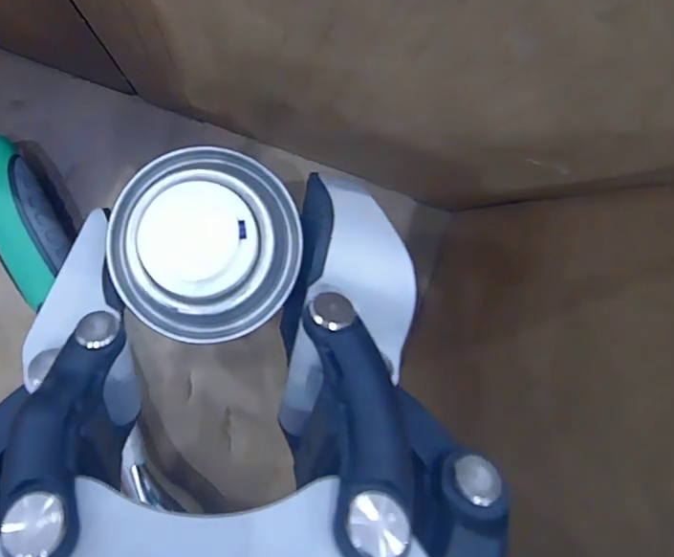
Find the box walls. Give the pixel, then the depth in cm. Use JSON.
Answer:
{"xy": [358, 52], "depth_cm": 8.6}

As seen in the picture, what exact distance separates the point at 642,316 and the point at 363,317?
54 mm

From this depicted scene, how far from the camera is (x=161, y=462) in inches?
7.60

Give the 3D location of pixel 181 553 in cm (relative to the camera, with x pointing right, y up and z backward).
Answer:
(-1.9, -3.4, -6.0)

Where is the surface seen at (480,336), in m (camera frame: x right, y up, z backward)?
(0.043, -0.018, -0.159)

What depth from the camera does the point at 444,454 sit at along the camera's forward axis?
8.3 cm

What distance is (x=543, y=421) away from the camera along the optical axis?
0.123 m

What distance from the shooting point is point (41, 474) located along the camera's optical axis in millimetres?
62

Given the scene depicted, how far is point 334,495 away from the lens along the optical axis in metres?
0.069

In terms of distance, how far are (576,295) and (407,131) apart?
55mm

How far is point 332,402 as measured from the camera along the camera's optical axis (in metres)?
0.083

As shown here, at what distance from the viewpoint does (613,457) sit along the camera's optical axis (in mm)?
102

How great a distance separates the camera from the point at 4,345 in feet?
0.589

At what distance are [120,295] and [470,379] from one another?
109 mm

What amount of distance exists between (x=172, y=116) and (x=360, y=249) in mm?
124

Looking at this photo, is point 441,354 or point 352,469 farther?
point 441,354

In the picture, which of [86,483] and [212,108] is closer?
[86,483]

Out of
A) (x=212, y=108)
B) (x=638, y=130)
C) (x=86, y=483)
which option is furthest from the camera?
(x=212, y=108)

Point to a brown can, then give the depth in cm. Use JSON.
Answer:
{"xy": [202, 255], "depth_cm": 8.7}
